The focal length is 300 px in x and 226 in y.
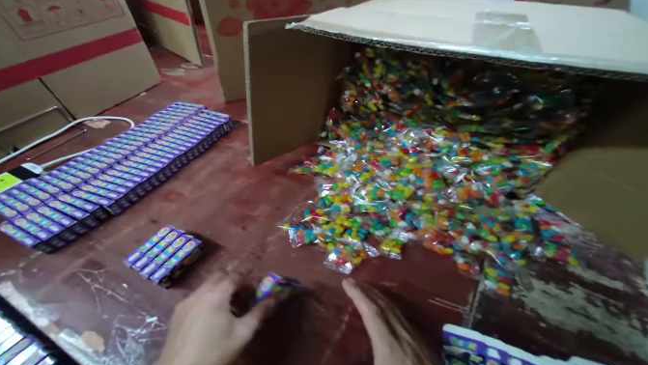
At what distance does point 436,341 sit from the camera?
1.391ft

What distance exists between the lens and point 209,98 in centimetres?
79.3

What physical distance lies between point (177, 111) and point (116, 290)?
1.618ft

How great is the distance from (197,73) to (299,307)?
0.926 meters

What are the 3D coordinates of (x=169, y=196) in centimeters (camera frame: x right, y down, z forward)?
(-29.2, 3.3, 54.3)

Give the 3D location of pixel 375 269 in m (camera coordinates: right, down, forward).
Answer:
(0.070, 0.166, 0.481)

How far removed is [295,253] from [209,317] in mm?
205

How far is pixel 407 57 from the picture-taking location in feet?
1.767

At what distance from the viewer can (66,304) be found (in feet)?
1.320

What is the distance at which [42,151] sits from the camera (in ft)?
1.973

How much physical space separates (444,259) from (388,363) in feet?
0.785

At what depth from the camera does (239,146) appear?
65.1 centimetres

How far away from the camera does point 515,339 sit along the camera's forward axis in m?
0.441

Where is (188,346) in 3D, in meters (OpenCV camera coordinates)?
(-0.121, 0.188, 0.275)

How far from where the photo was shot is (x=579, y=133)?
50.4 cm

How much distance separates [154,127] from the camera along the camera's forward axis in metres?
0.616

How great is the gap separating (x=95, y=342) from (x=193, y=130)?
0.483 metres
